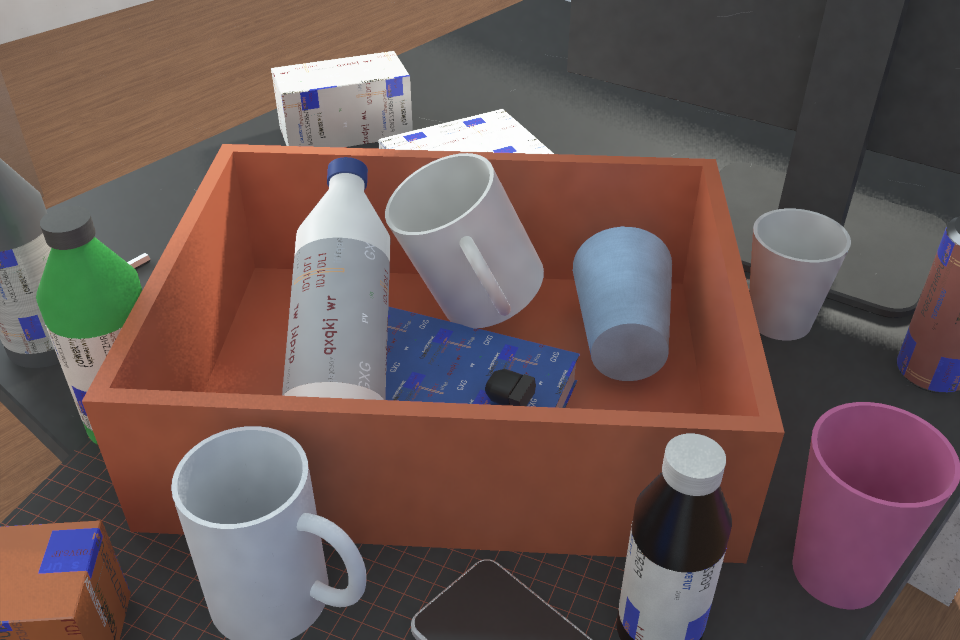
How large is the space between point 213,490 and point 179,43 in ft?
8.742

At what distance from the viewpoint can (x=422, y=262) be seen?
2.282ft

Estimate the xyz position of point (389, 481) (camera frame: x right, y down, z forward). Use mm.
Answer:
(-55, 98, 577)

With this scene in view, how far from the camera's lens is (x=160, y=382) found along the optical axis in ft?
2.086

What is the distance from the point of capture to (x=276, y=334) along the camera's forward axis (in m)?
0.775

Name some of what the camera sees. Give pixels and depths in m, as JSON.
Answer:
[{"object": "bottle", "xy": [339, 294], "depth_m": 0.630}, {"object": "monitor", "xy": [814, 91], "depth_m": 0.776}]

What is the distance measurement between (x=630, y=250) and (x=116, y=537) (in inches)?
16.48

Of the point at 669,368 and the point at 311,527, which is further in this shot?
the point at 669,368

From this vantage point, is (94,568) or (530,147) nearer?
(94,568)

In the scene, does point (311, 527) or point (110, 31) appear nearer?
point (311, 527)

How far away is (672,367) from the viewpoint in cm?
74.3

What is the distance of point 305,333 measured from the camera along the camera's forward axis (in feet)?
2.036

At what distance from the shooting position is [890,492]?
0.581 metres

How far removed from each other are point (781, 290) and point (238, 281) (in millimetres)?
440

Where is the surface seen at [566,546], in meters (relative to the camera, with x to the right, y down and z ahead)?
(0.055, 0.144, 0.607)

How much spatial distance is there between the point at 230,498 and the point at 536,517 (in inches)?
7.35

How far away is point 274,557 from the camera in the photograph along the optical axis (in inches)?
20.28

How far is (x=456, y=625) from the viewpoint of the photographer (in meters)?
0.563
